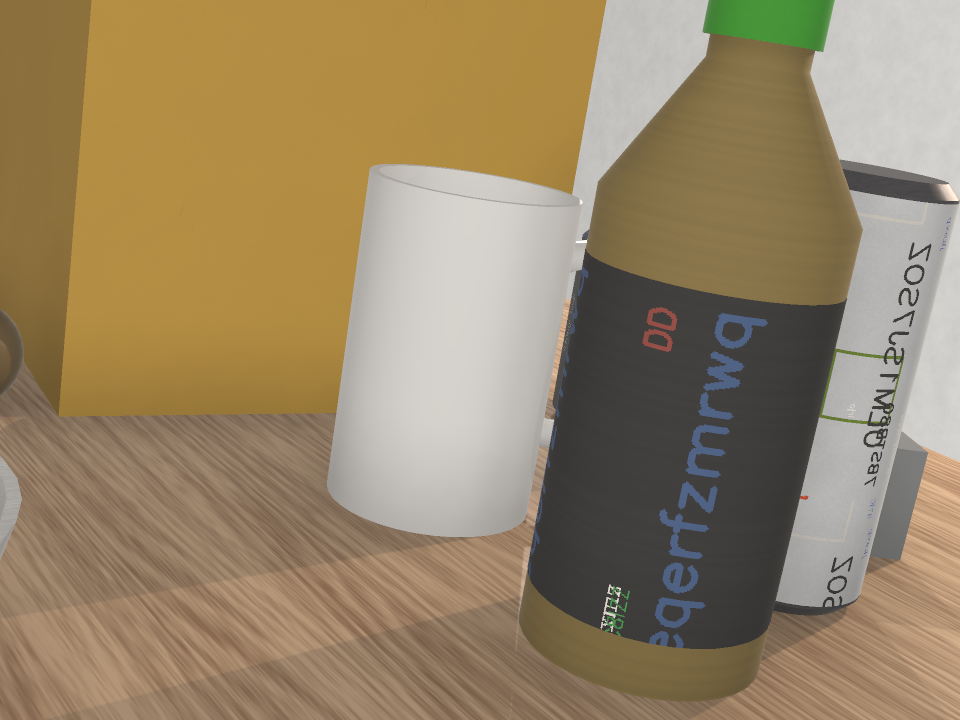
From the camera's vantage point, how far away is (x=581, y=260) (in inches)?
16.79

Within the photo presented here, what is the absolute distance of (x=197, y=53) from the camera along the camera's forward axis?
1.458 feet

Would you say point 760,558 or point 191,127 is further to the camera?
point 191,127

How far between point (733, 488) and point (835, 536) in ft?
0.276

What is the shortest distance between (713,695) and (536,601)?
0.052 metres

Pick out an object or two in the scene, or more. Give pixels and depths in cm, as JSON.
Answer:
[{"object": "bottle", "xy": [696, 371], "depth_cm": 30.8}]

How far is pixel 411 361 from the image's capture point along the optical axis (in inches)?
15.60

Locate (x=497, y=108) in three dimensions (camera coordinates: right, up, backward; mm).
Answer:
(7, 99, -507)

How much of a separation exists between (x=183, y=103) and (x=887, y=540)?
288mm

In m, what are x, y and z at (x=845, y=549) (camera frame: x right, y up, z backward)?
(0.109, -0.057, -0.387)

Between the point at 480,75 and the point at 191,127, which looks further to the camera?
the point at 480,75

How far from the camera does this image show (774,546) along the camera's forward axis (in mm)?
330

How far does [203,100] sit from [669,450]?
22.7 cm

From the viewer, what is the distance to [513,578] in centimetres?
38.7

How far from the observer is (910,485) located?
0.447 metres

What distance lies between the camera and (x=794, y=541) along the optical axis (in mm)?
384

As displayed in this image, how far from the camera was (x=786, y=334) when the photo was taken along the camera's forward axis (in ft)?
1.008

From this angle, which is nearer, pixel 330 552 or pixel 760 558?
pixel 760 558
